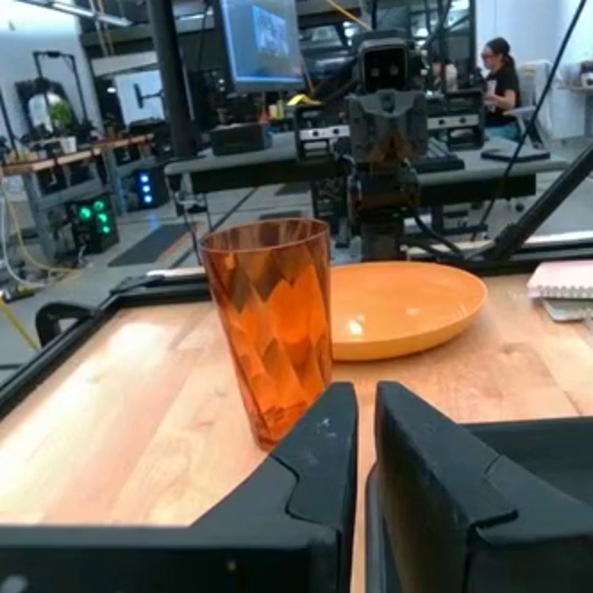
Could you work out how far sideways the hand has to go to line up with the amber cup at (265, 256)? A rough figure will do.

left: 4 centimetres

How far is the amber cup at (265, 256) beyond where the jaws currently end, along the gripper axis? A rough figure will do.

25 centimetres

